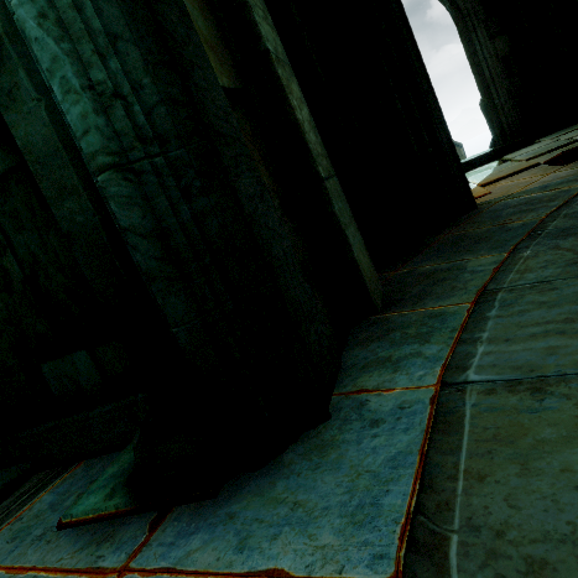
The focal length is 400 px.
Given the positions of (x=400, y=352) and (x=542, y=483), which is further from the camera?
(x=400, y=352)

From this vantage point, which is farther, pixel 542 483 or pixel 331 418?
pixel 331 418

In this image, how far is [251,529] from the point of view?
1.30 metres

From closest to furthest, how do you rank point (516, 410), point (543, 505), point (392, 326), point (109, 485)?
point (543, 505) → point (516, 410) → point (109, 485) → point (392, 326)

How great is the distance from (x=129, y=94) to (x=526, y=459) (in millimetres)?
1646

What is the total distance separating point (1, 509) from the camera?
2.30 metres

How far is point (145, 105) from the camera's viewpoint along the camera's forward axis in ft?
4.50

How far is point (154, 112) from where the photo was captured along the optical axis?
1.39 meters

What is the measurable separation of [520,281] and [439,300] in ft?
1.43

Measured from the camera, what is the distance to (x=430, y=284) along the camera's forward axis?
2593mm

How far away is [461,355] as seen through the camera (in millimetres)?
1641

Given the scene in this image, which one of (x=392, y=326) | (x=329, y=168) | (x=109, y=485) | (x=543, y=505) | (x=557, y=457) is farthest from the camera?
(x=329, y=168)

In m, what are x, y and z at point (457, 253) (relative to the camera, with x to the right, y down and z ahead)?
(1.31, -0.29, 2.96)

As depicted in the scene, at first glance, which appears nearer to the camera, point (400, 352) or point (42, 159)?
point (42, 159)

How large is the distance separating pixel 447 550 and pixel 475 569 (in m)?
0.08

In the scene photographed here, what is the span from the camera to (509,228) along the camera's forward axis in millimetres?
2969

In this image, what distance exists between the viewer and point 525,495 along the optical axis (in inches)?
38.1

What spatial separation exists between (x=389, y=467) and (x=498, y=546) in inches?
15.5

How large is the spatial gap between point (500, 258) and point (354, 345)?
3.78ft

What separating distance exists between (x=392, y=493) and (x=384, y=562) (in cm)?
20

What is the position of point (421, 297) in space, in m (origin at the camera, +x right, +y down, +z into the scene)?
(0.83, 0.04, 2.44)

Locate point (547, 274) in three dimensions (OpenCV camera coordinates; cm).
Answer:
(134, -8, 196)

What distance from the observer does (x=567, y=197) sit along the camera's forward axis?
306cm
